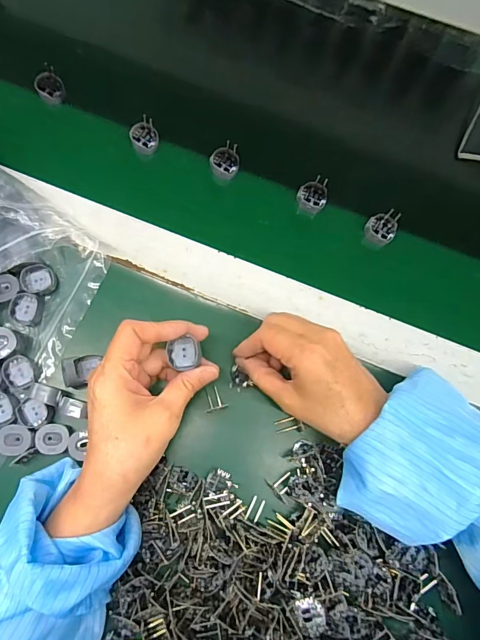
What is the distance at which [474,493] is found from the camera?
261 mm

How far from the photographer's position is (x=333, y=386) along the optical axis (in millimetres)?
290

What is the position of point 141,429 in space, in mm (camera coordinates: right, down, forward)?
(-67, 74, 263)

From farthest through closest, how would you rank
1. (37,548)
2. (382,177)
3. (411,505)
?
1. (382,177)
2. (411,505)
3. (37,548)

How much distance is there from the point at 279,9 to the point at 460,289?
421 millimetres

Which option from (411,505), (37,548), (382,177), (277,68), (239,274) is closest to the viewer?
(37,548)

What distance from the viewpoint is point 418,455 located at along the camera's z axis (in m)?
0.274

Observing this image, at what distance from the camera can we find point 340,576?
30.3 cm

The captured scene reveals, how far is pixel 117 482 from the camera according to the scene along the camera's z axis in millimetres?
257

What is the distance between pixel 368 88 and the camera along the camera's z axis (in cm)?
57.1

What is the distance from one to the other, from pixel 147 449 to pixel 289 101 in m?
0.552

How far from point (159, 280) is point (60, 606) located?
25.9 centimetres

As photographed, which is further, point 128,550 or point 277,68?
point 277,68

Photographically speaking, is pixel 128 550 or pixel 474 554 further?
pixel 474 554

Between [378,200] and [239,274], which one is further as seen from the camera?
[378,200]

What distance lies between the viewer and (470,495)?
262 mm

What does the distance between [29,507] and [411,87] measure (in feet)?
2.067

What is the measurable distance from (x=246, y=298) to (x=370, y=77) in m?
0.386

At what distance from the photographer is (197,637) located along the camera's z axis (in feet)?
1.008

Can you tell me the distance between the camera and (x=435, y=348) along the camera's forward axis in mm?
385

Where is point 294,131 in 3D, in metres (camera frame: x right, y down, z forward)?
(0.082, -0.290, 0.642)

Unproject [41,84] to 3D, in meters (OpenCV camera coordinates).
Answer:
(-0.206, -0.243, 0.412)

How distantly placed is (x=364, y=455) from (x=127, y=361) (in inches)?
7.10
